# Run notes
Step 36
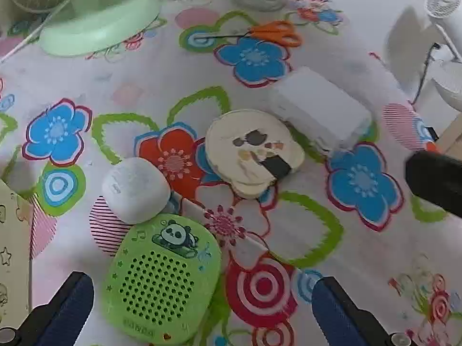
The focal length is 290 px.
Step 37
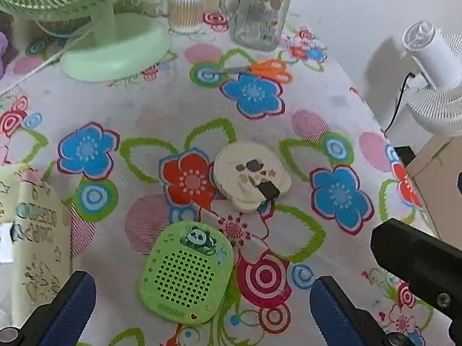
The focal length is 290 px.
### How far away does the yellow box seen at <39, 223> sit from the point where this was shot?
7.5 inches

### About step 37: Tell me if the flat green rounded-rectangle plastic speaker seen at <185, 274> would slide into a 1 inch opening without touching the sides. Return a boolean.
false

